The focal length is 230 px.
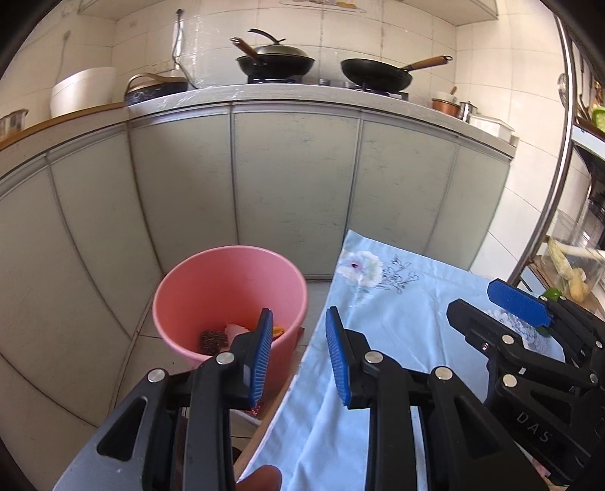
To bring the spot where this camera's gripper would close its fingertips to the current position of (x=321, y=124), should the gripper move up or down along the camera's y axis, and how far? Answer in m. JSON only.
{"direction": "up", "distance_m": 0.432}

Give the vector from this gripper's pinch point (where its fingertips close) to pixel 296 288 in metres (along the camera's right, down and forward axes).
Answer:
(-0.007, 0.013, 0.213)

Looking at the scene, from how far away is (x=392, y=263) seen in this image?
38.6cm

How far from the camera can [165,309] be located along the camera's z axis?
0.949 feet

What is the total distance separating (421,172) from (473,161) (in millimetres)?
267

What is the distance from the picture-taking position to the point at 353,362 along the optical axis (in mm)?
79

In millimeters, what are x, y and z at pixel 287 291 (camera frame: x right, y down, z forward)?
(-21, 55, 371)

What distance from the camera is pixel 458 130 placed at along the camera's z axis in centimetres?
60.5

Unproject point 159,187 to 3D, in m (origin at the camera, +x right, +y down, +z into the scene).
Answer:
(-0.499, -0.244, 0.688)

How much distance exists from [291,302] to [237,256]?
0.412 ft

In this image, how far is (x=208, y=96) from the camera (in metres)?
0.524

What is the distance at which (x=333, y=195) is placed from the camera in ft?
2.508

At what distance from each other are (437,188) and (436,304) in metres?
0.635

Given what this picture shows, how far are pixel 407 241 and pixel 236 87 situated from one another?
0.849m

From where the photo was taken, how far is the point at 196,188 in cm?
71.0

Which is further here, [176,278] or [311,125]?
[311,125]

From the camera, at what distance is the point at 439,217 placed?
0.838 m

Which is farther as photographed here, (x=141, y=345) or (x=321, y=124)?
(x=141, y=345)

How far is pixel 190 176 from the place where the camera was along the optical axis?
683mm

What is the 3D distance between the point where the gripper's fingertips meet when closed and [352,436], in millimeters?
154

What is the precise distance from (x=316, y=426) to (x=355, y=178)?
2.347 feet

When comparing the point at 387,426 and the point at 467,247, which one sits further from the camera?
the point at 467,247

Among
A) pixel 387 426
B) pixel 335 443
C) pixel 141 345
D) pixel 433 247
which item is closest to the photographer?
pixel 387 426

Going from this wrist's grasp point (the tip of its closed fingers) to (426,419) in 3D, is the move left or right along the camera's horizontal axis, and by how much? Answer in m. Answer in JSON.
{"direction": "right", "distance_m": 0.044}

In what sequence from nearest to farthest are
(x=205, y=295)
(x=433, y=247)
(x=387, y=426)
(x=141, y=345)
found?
1. (x=387, y=426)
2. (x=205, y=295)
3. (x=141, y=345)
4. (x=433, y=247)

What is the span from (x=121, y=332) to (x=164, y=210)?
464mm

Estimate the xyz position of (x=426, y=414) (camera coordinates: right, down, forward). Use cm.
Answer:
(4.4, 5.5, 5.9)
